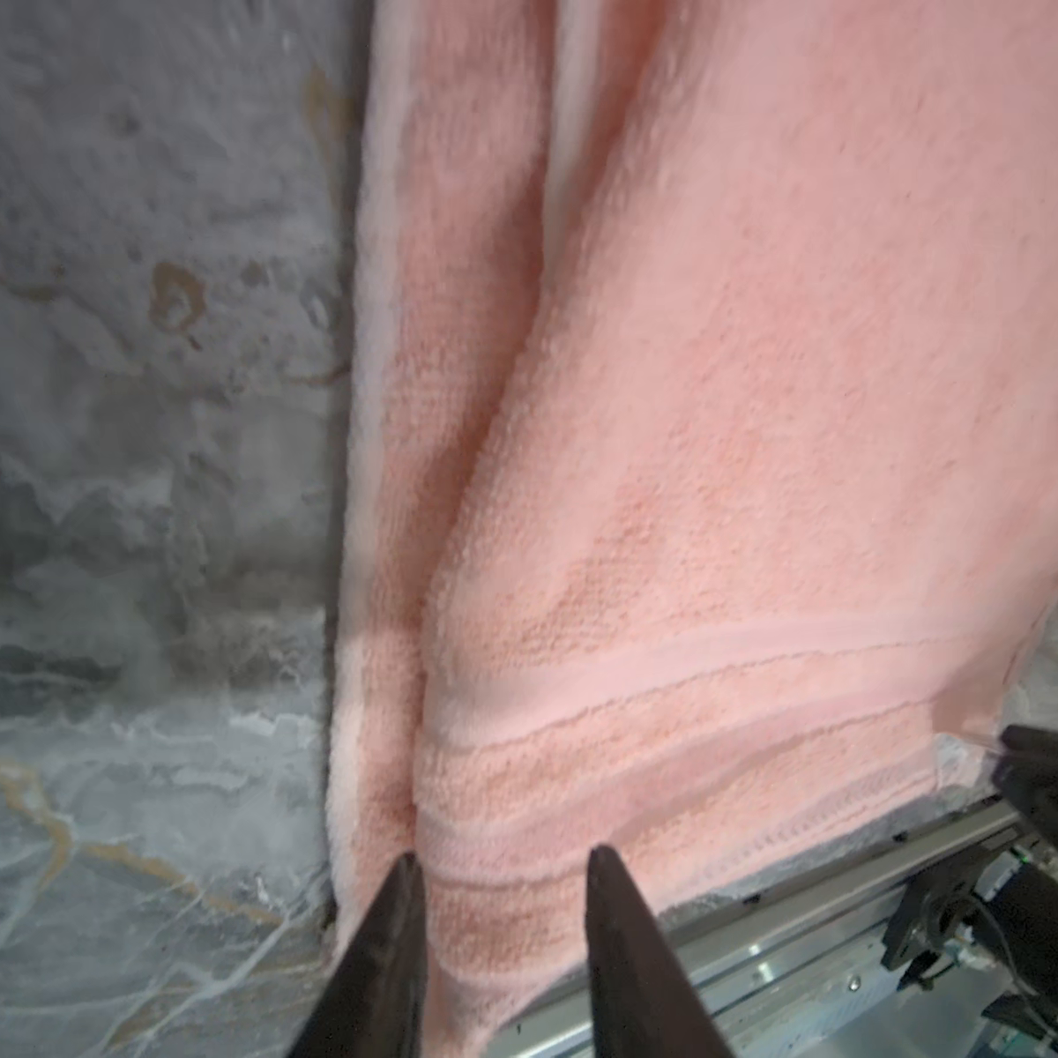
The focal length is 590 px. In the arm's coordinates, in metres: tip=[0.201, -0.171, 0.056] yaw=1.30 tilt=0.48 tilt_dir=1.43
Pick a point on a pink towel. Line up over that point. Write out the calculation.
Pink towel: pixel (801, 280)
Where the gripper would land: (419, 738)
Gap right in the picture ≈ 0.075 m
Gap up in the picture ≈ 0.082 m
Picture right, in the arm's axes = (cos(yaw), sin(yaw)) = (cos(1.30), sin(1.30)) = (0.267, 0.964)
Picture up, in the arm's axes = (-sin(yaw), cos(yaw)) = (-0.964, 0.267)
Move = gap right × picture right + gap up × picture up = 0.075 × (0.267, 0.964) + 0.082 × (-0.964, 0.267) = (-0.059, 0.094) m
New position = tip + move = (0.201, -0.171) + (-0.059, 0.094) = (0.142, -0.077) m
Distance to move = √((-0.059)² + 0.094²) = 0.111 m
Lined up to begin with (within 0.02 m)? 0.111 ≥ 0.02, so no
